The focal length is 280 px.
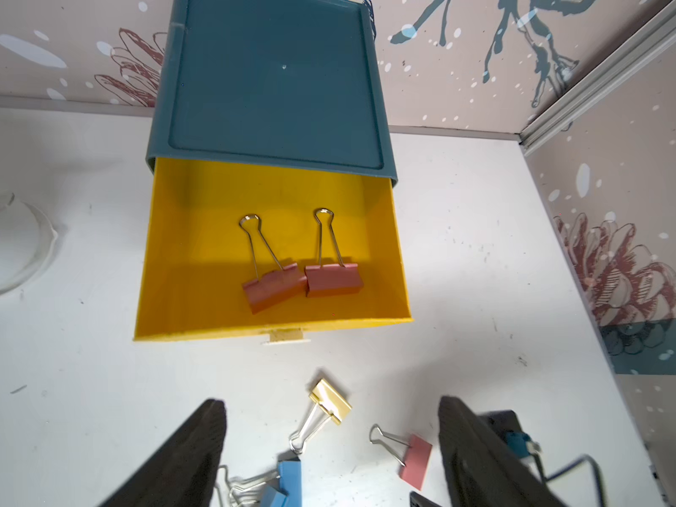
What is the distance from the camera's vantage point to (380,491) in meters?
0.364

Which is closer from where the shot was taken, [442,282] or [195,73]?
[195,73]

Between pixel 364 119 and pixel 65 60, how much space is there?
45.4 centimetres

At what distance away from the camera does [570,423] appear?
46.8cm

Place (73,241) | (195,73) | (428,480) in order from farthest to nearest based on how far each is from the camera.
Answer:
(428,480)
(73,241)
(195,73)

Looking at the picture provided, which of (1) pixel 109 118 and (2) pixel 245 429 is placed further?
(1) pixel 109 118

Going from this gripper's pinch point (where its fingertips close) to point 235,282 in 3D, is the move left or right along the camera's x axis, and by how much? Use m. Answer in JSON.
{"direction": "left", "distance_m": 0.086}

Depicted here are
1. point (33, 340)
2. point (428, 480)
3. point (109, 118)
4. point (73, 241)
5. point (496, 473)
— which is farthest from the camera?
point (109, 118)

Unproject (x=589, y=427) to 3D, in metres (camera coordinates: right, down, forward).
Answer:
(0.409, 0.264, 0.476)

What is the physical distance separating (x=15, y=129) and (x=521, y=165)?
0.893 meters

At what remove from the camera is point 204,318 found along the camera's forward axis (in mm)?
229

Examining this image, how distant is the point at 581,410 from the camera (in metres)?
0.482

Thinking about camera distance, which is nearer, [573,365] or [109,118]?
[109,118]

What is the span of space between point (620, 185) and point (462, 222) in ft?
1.046

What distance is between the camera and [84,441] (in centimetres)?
30.0

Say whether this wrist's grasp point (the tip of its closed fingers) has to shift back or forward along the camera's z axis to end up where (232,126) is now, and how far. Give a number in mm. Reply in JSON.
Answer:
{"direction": "forward", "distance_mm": 114}

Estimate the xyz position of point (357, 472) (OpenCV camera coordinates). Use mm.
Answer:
(24, 257, 363)

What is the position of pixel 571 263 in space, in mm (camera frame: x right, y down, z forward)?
(524, 21, 651)

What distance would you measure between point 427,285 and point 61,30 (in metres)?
0.613

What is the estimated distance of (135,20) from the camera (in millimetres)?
365

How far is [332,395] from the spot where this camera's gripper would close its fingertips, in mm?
296

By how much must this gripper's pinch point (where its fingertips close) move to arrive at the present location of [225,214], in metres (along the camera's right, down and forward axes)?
(-0.101, -0.082, 0.160)

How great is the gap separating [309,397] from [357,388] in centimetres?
6.8

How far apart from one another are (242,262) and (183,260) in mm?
47

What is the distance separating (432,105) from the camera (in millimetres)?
594

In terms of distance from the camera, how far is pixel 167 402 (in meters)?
0.331

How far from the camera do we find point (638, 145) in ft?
1.729
